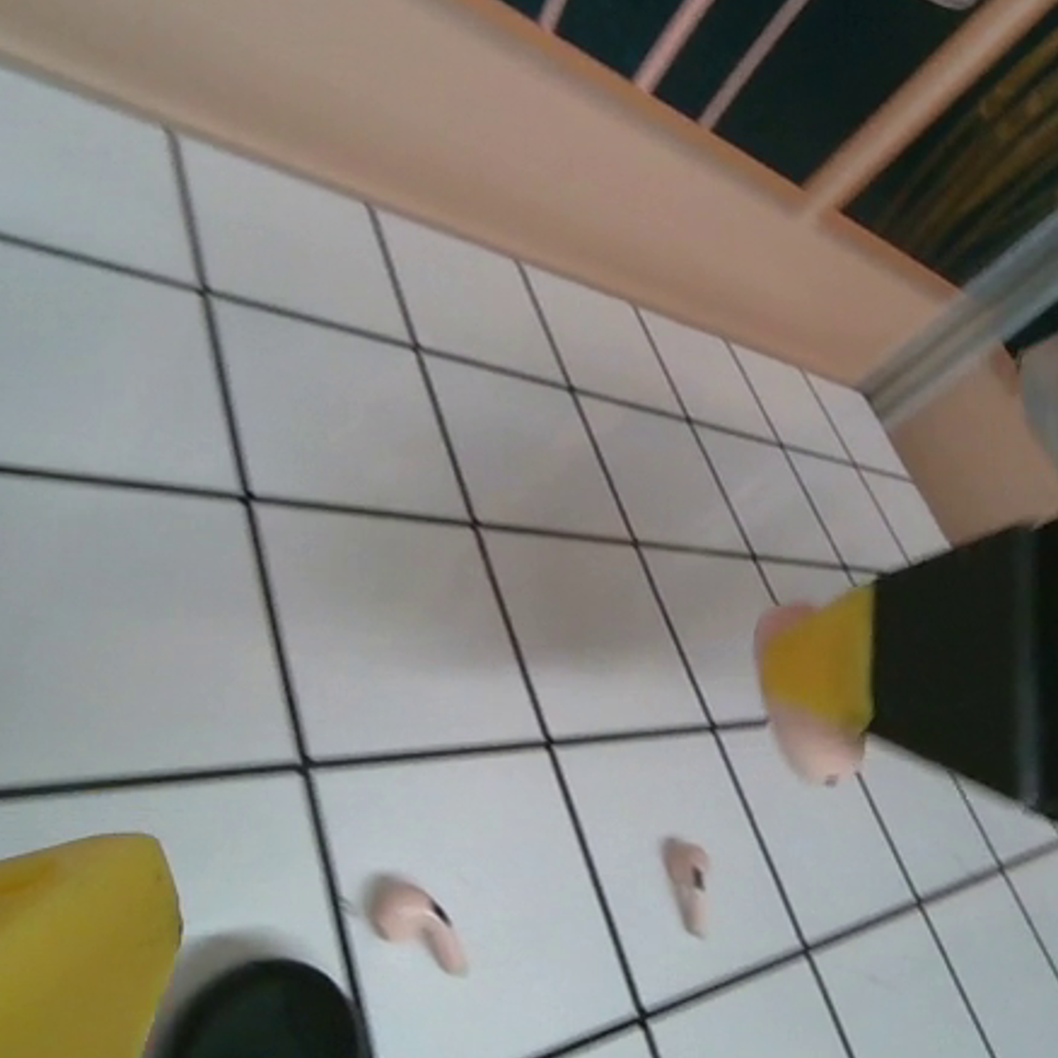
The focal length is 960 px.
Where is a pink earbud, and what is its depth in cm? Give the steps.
Pixel: (404, 914)
Edge pixels: (375, 899), (463, 946)
Size in pixels = √((463 − 375)² + (946 − 899)²) = 100 px
Physical size ≈ 2.9 cm
Depth = focal length × physical size / size in pixels = 960 × 2.9 / 100 = 27.8 cm
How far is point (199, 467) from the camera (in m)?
0.328
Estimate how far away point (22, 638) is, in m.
0.257
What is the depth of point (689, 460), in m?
0.566
